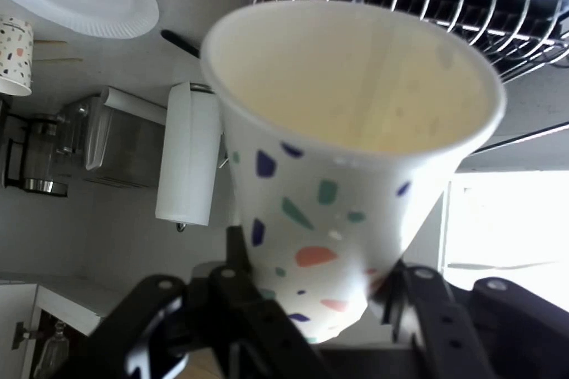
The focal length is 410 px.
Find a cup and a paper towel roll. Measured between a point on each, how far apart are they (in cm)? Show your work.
Cup: pixel (1, 74), depth ≈ 65.0 cm
Paper towel roll: pixel (192, 134), depth ≈ 84.7 cm
Gap across the image ≈ 29.4 cm
Depth gap = 84.7 − 65.0 = 19.7 cm
Distance = √(gap across the image² + depth gap²) = √(29.4² + 19.7²) = 35.4 cm
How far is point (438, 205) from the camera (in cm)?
65.1
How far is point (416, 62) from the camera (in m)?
0.12
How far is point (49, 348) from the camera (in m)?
1.01
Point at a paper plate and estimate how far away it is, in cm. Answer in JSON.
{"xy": [103, 18], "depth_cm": 62.9}
